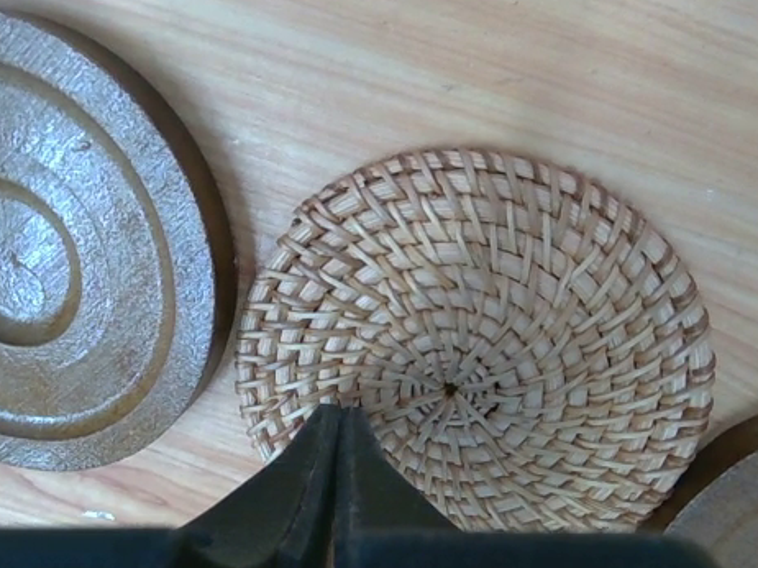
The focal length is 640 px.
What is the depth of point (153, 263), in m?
0.141
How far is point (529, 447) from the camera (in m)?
0.145
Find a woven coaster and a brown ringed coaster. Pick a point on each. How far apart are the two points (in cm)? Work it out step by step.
Woven coaster: at (476, 297), depth ≈ 13.6 cm
Brown ringed coaster: at (41, 251), depth ≈ 14.8 cm
Offset across the image ≈ 10.0 cm
Depth offset = 14.8 − 13.6 = 1.2 cm
Total distance = √(offset across the image² + depth offset²) = √(10.0² + 1.2²) = 10.1 cm
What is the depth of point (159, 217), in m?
0.137
